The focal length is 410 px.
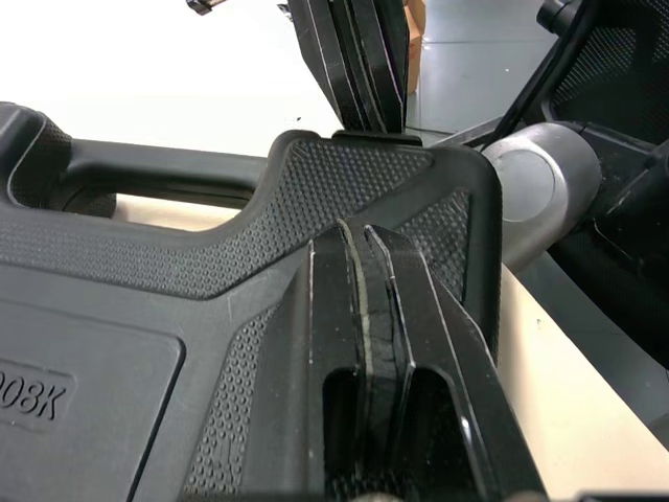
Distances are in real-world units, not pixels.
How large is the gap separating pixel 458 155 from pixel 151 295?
0.092 metres

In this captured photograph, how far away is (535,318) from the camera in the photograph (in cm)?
14.8

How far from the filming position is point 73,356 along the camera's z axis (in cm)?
9.9

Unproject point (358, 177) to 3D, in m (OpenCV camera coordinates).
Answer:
(0.006, -0.020, 0.116)

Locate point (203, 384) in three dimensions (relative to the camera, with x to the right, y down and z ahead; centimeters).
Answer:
(-2.9, 3.0, 9.1)

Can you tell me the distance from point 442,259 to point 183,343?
0.220 ft

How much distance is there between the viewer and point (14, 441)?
0.295 feet

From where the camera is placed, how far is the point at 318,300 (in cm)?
6.4

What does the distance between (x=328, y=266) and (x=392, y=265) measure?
1.2cm

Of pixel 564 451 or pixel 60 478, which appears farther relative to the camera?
pixel 564 451

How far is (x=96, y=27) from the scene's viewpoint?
33.5 cm

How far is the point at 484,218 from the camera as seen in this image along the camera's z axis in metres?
0.111

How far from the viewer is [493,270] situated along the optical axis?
108mm

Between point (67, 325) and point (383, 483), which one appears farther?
point (67, 325)

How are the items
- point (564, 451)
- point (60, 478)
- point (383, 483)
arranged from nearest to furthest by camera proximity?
point (383, 483)
point (60, 478)
point (564, 451)

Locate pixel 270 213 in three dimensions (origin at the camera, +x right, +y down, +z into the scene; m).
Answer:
(-0.018, -0.010, 0.113)

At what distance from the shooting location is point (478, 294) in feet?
0.333

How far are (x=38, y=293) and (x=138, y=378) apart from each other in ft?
0.142

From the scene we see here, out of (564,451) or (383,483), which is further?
(564,451)

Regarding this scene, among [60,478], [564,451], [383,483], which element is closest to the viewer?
[383,483]

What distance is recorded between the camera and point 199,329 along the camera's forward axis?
0.322 ft

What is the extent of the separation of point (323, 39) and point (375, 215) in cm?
5.4

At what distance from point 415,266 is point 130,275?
0.078 metres
